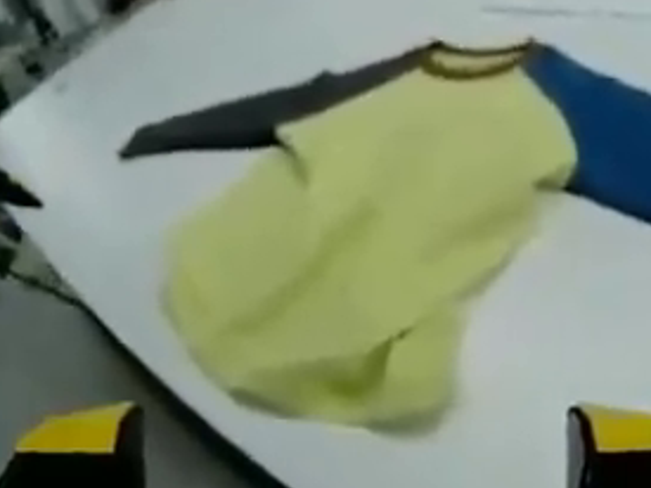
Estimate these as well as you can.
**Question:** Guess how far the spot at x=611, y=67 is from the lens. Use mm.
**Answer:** About 408 mm from the camera.

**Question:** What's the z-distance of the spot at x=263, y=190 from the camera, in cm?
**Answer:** About 48.4 cm from the camera.

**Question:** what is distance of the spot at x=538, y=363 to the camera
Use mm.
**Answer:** It's about 260 mm away.

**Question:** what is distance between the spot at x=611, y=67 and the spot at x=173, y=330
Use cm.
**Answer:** That's roughly 46.9 cm.

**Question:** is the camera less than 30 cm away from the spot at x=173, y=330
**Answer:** no

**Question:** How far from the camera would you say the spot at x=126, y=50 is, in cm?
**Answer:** Roughly 129.2 cm.

